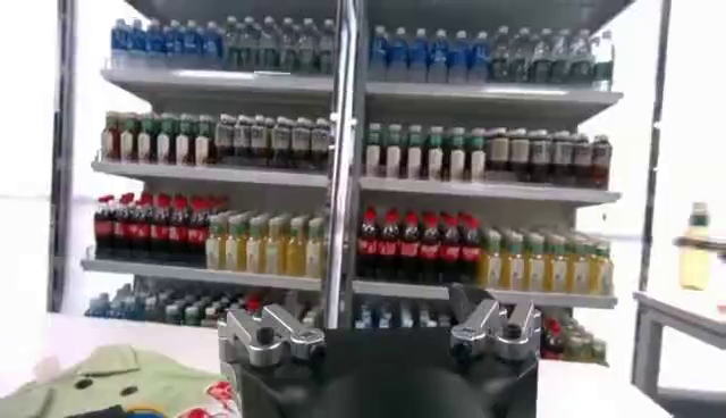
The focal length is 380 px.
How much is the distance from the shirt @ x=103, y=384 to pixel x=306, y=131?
Roughly 3.5 feet in a straight line.
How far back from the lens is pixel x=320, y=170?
Close to 4.5 feet.
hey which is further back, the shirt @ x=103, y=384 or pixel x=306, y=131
Pixel x=306, y=131.
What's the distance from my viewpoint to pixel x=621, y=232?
I'd estimate 5.6 feet.
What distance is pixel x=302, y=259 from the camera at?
It's 4.4 feet away.
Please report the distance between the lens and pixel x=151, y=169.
4.4 feet from the camera.
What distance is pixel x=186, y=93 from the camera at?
About 4.9 feet from the camera.
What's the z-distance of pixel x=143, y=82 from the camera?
Looks like 4.5 feet.
